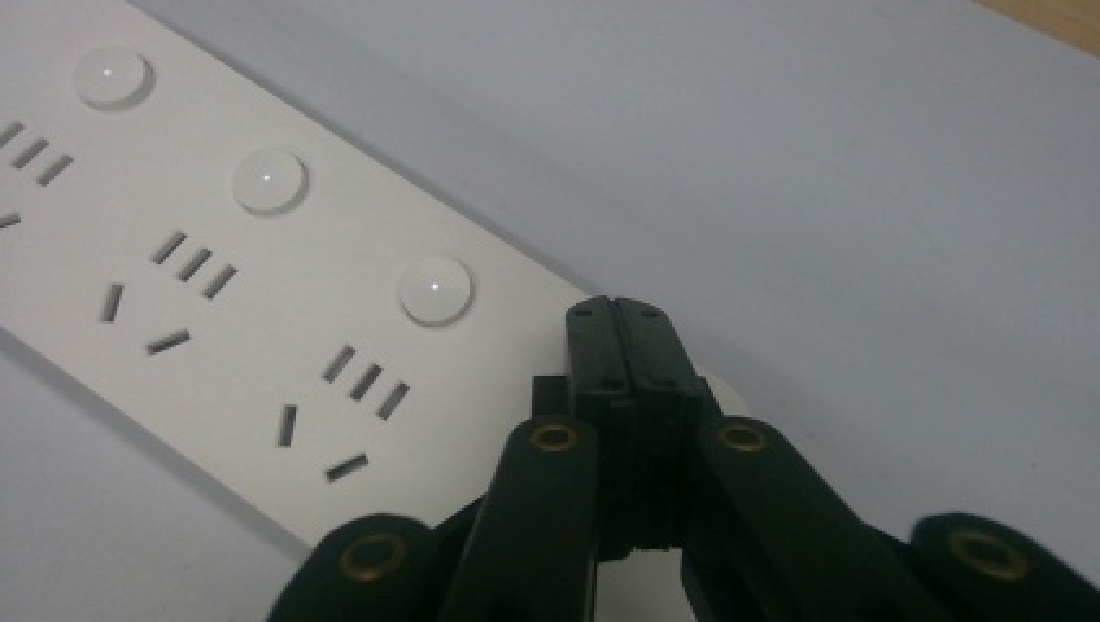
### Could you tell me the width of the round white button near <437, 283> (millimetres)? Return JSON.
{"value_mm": 13}

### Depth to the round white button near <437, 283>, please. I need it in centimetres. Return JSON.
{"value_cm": 10.9}

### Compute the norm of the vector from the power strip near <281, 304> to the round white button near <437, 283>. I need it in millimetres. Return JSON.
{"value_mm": 30}

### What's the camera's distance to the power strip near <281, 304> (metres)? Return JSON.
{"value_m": 0.107}

